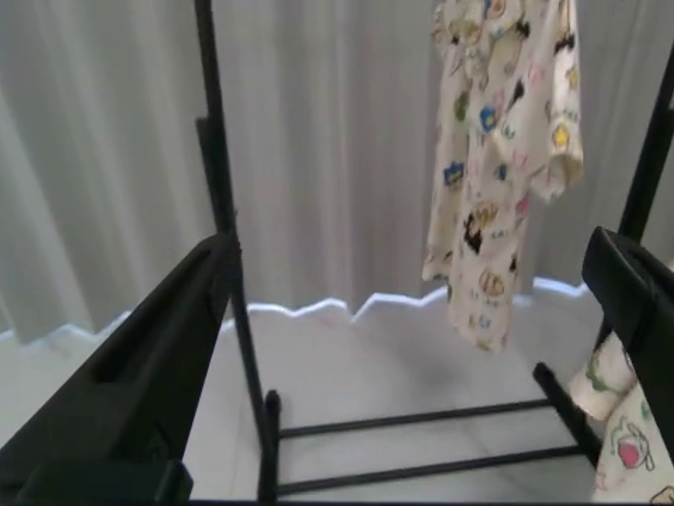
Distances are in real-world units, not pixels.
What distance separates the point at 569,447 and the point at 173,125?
1.208 meters

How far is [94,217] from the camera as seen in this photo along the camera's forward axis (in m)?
1.276

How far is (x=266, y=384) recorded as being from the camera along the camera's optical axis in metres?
1.198

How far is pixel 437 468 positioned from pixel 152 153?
1.022 metres

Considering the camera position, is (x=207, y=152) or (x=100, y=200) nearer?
(x=207, y=152)

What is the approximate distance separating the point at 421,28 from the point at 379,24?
10.6 cm

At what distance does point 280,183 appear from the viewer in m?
1.295

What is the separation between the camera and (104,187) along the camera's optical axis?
48.87 inches

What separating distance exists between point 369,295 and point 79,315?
85.5cm

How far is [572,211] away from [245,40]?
42.31 inches

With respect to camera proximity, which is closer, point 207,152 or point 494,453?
point 207,152

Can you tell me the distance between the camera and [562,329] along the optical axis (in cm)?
132.6

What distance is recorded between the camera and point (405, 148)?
1.261 m

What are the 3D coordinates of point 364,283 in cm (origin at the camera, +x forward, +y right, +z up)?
(144.4, 9.0, -9.5)

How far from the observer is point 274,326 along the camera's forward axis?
140.3 cm

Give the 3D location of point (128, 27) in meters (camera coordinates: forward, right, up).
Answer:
(1.078, -0.471, 0.514)

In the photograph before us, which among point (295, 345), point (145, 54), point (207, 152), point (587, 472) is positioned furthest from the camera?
point (295, 345)

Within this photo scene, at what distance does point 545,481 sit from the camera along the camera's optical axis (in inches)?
35.69

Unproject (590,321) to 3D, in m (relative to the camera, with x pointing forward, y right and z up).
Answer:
(1.353, 0.788, -0.211)

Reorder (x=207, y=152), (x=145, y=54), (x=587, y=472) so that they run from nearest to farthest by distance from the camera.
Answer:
(x=207, y=152) → (x=587, y=472) → (x=145, y=54)

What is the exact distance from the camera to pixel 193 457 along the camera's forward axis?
3.362 feet

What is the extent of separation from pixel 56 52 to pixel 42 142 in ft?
0.698

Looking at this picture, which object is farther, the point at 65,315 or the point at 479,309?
the point at 65,315
